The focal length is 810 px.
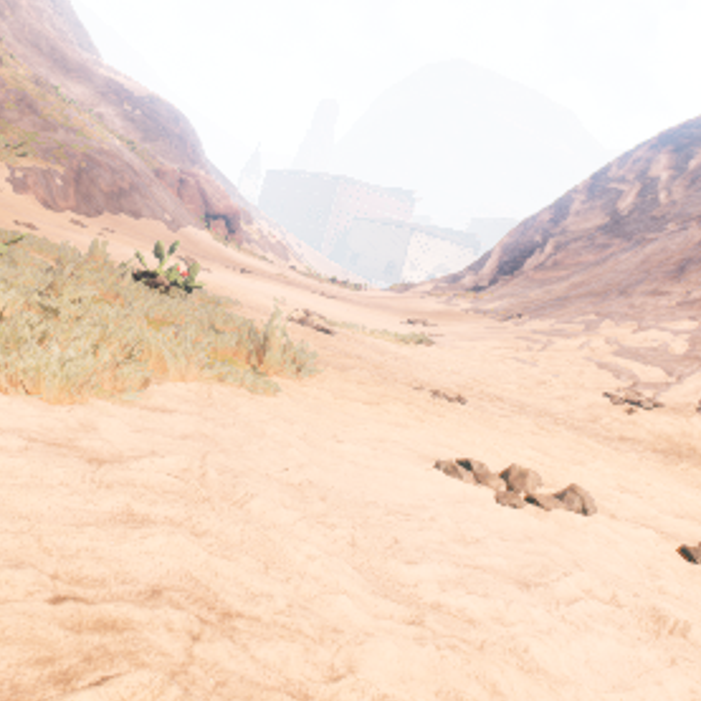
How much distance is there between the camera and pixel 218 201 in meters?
35.8

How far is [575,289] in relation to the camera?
22143 mm

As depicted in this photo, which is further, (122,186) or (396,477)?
(122,186)

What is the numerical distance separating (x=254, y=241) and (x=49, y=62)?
1829 cm

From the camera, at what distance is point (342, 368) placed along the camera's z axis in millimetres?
7250

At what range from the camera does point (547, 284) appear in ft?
85.4

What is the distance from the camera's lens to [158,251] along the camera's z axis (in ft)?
28.6

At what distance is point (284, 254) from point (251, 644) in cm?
5231

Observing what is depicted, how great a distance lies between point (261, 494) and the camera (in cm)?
277

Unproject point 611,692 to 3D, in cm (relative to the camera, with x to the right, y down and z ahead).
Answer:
(58, 77, 226)

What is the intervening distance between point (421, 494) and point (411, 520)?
392 millimetres

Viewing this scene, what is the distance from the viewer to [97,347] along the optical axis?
4.15 meters

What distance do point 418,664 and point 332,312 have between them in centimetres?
1335

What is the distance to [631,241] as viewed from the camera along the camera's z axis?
26.1 m

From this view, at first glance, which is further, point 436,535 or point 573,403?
point 573,403

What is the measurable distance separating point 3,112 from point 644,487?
24.2 m

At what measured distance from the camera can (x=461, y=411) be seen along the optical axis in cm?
668

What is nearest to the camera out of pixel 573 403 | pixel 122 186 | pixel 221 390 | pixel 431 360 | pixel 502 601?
pixel 502 601

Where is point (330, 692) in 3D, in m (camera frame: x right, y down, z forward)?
(-0.06, 0.63, 1.74)

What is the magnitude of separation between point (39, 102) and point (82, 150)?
3.19 m

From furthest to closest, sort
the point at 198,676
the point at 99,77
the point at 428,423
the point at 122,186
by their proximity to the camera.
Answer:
the point at 99,77
the point at 122,186
the point at 428,423
the point at 198,676

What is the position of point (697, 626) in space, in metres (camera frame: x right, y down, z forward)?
(1.03, 0.80, 2.98)

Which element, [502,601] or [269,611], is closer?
[269,611]
